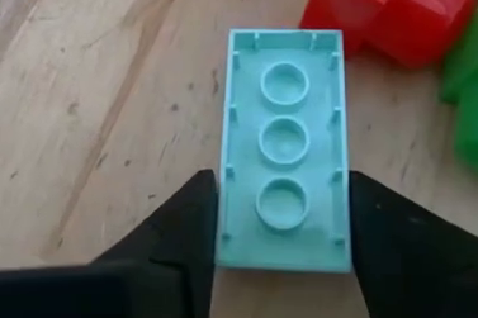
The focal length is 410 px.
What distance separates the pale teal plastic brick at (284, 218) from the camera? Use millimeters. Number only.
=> 101
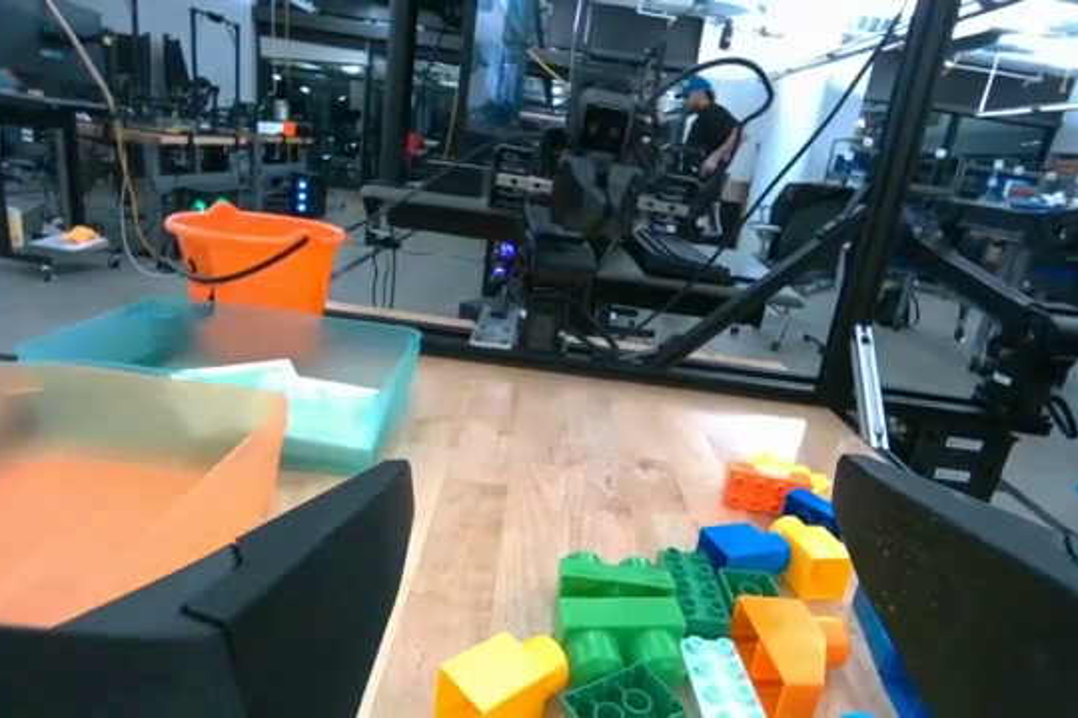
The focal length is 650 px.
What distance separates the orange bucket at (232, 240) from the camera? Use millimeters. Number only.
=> 580
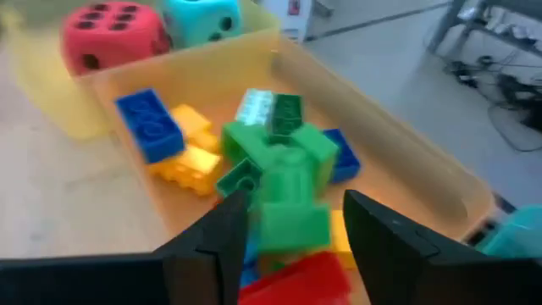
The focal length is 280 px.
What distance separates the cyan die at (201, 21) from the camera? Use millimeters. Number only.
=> 293
